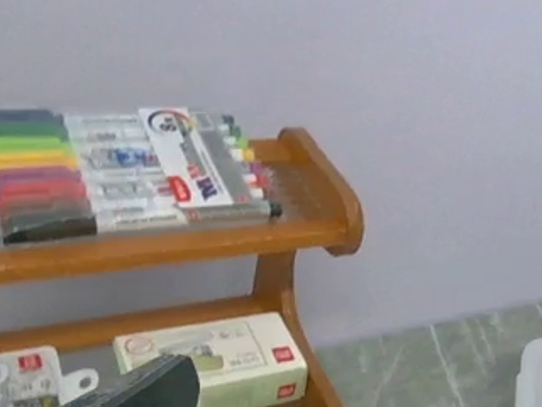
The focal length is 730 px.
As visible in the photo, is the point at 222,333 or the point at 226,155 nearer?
the point at 226,155

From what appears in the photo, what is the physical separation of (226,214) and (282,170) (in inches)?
2.92

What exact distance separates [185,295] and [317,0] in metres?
0.271

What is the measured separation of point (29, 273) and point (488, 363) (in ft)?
1.794

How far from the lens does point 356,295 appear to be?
741mm

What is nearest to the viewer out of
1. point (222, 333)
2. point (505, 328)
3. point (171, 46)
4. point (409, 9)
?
point (222, 333)

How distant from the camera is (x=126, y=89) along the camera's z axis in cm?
53.3

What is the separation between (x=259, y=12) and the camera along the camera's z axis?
0.538 meters

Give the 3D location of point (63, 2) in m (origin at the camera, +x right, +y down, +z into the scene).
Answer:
(-0.120, -0.119, 0.489)

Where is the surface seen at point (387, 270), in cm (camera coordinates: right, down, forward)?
(11.9, 6.8, 73.7)

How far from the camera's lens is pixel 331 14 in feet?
1.825

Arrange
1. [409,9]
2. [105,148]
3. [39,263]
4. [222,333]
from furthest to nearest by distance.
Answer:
[409,9] > [222,333] > [105,148] > [39,263]

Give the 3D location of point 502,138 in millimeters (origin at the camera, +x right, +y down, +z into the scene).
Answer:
(224, -64, 692)

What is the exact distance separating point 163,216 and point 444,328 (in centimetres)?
49.3

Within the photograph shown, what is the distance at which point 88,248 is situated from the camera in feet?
1.244

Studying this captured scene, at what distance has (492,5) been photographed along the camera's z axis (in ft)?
1.978

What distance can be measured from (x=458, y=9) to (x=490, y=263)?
12.52 inches

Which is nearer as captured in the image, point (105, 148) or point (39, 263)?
point (39, 263)

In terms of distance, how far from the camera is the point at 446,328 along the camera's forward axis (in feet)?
2.645

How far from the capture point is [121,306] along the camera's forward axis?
2.090 feet

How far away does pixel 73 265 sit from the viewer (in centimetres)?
37.1

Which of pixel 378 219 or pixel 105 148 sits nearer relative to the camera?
pixel 105 148

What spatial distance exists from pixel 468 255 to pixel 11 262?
0.526 m
